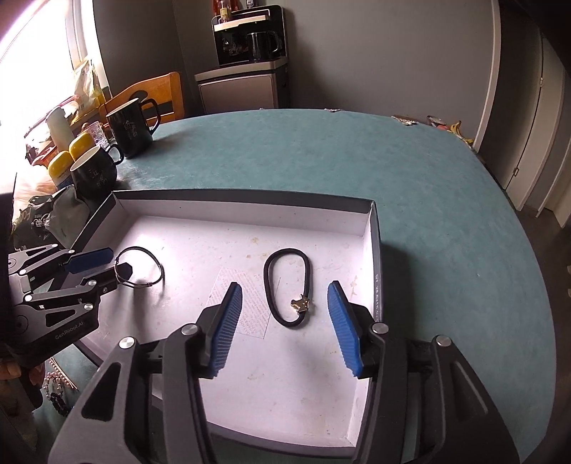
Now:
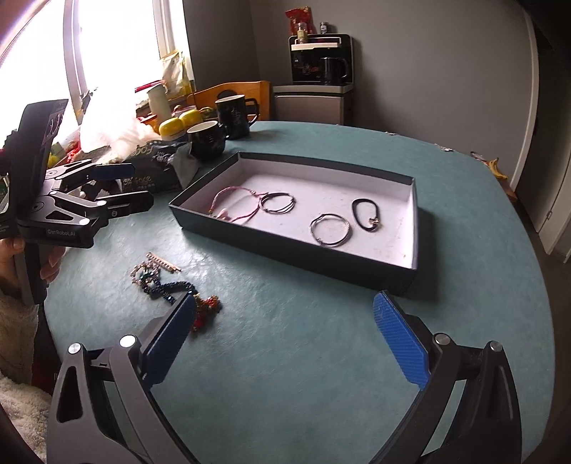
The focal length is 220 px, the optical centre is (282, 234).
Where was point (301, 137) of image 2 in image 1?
[210, 136]
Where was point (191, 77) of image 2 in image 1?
[105, 84]
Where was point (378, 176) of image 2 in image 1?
[308, 205]
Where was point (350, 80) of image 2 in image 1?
[284, 53]
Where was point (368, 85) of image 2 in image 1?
[305, 56]
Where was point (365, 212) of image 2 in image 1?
[287, 281]
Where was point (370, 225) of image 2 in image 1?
[294, 314]
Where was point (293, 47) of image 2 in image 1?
[216, 28]
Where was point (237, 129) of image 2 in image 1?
[135, 142]
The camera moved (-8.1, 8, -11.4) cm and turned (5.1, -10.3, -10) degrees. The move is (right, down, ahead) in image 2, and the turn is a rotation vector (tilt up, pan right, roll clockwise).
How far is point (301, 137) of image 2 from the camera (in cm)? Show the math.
In image 1: (210, 136)
Lens distortion: too large to triangulate
Depth ≈ 50.5 cm
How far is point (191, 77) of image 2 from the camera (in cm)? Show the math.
In image 1: (105, 84)
Lens distortion: too large to triangulate
Depth ≈ 86.7 cm
